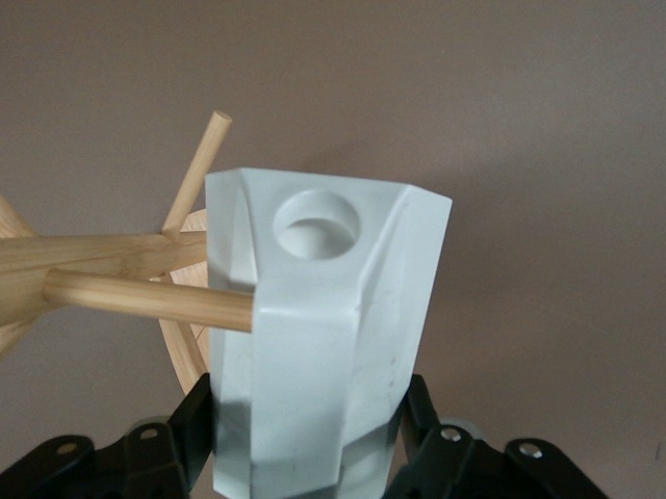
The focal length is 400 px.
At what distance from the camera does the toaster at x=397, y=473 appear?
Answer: Toaster not visible.
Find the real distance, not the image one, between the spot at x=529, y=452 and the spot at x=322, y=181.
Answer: Approx. 8.9 cm.
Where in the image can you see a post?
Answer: x=73, y=255
